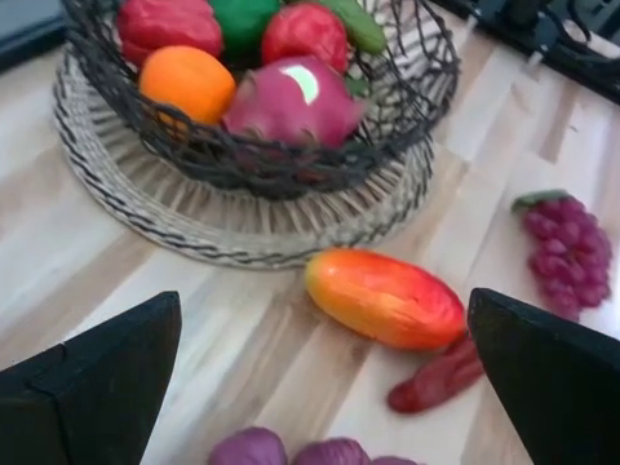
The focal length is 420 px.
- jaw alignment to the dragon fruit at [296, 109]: 0.004 metres left, then 0.040 metres up
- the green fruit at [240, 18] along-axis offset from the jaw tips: 0.337 metres
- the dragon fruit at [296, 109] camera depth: 0.293 metres
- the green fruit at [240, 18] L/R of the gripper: left
